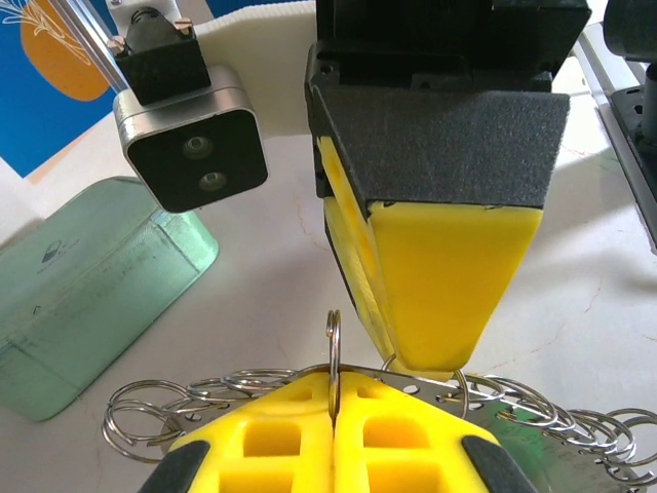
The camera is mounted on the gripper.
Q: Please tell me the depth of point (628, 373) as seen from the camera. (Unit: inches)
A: The camera is 8.4 inches from point (628, 373).
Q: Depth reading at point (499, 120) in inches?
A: Somewhere near 3.4 inches.
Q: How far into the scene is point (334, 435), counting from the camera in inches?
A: 2.6 inches or so.
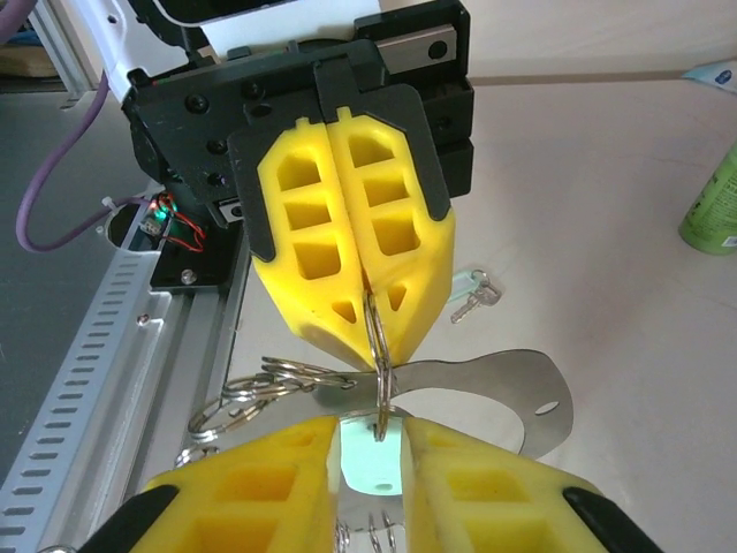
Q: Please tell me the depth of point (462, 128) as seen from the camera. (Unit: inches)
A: The camera is 6.2 inches from point (462, 128).
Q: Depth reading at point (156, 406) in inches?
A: Somewhere near 12.7 inches.
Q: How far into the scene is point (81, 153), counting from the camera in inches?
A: 21.3 inches or so.
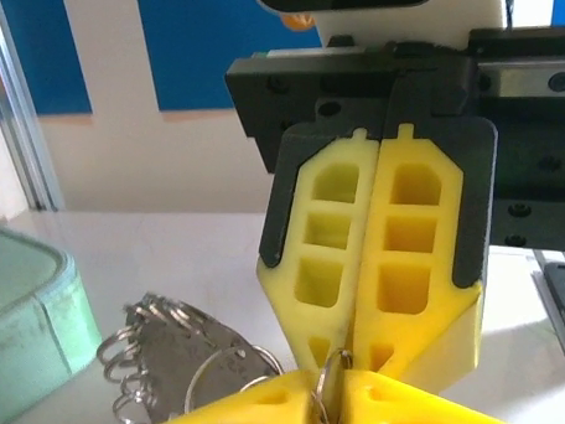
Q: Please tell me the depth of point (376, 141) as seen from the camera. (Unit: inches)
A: The camera is 4.5 inches from point (376, 141).
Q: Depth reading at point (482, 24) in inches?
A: Somewhere near 4.8 inches.
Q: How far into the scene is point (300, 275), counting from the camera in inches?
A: 4.3 inches or so.
